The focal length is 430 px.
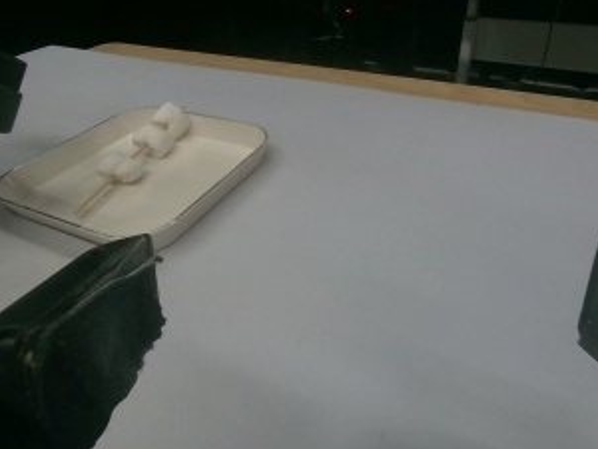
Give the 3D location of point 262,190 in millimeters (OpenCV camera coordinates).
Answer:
(-25, -24, 308)

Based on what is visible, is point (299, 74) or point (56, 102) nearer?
point (56, 102)

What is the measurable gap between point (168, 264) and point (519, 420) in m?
0.19

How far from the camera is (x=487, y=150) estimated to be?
1.075ft

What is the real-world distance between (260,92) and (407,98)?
0.489 feet

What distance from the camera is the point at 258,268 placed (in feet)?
0.81

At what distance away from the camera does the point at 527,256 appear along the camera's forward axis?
237 mm

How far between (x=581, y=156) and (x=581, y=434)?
0.23 m

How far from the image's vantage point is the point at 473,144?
336 millimetres

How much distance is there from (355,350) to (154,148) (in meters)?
0.24

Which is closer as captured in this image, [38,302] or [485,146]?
[38,302]

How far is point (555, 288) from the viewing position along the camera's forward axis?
21.7cm

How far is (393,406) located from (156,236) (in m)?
0.16

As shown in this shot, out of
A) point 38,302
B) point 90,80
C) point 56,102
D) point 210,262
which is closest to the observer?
point 38,302

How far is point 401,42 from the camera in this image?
1.77 m

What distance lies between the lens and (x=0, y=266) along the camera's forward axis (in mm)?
267

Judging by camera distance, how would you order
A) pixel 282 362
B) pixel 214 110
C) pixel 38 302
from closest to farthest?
1. pixel 38 302
2. pixel 282 362
3. pixel 214 110

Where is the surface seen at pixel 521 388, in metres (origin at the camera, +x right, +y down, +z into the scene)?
(0.095, 0.070, 0.177)

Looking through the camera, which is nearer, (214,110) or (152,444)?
(152,444)

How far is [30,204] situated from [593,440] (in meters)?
0.35

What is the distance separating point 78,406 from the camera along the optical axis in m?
0.07

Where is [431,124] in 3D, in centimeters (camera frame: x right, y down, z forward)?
(11.5, -8.6, 36.7)

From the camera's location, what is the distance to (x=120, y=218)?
29.1cm
